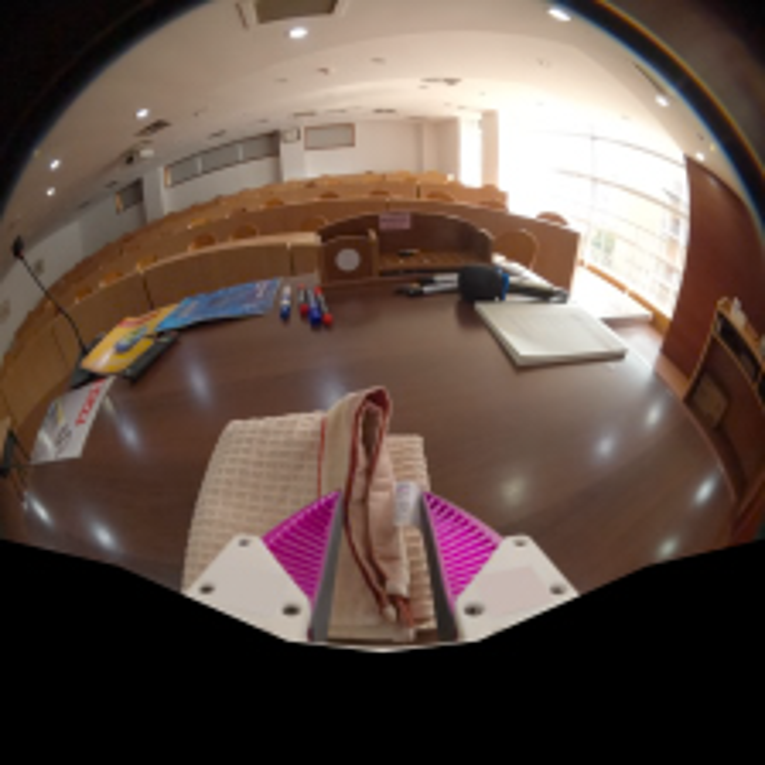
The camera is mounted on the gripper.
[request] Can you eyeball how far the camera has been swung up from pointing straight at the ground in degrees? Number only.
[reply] 49
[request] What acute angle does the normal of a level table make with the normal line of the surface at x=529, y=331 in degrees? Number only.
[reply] 2
